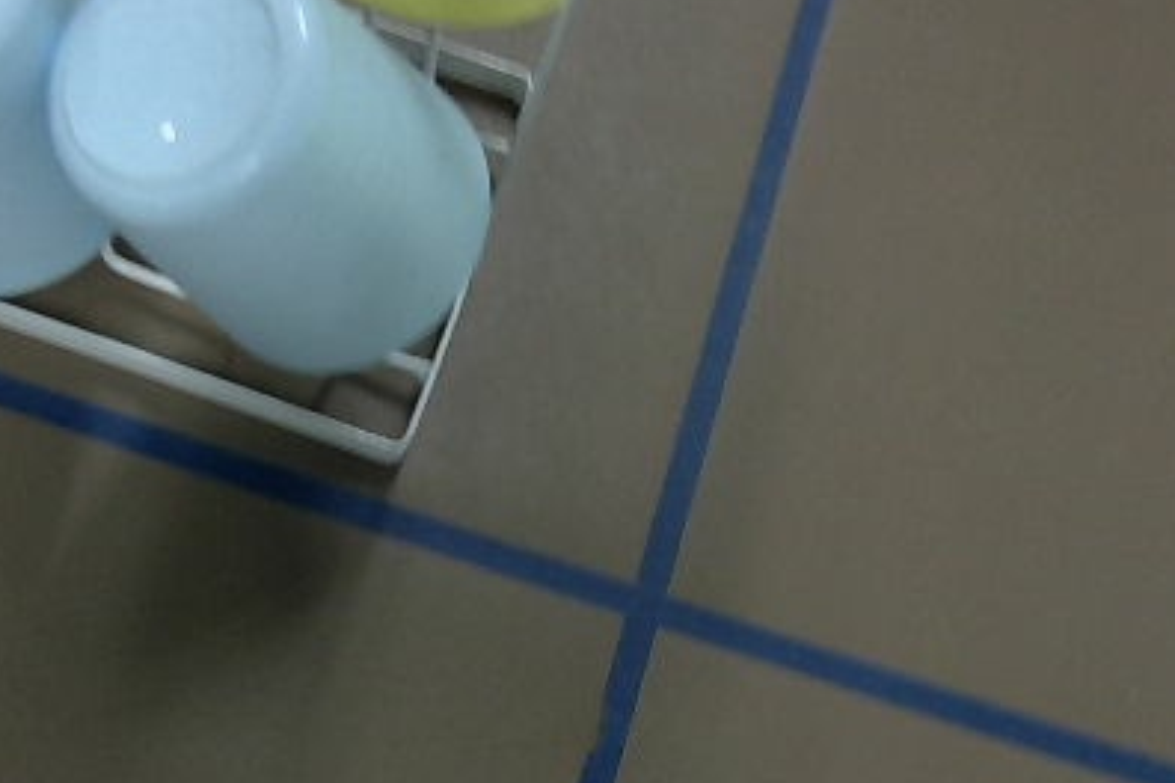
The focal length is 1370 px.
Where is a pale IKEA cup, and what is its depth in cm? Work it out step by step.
Position in the image: (298, 179)
Edge pixels: (163, 272), (373, 34)
Size in pixels = sqrt((373 - 163)^2 + (272 - 34)^2) = 317 px
Real size ≈ 6.1 cm
Depth = focal length * real size / size in pixels = 1370 * 6.1 / 317 = 26.4 cm
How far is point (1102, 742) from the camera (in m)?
0.408
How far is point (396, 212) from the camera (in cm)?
27.6
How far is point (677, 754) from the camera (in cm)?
39.1
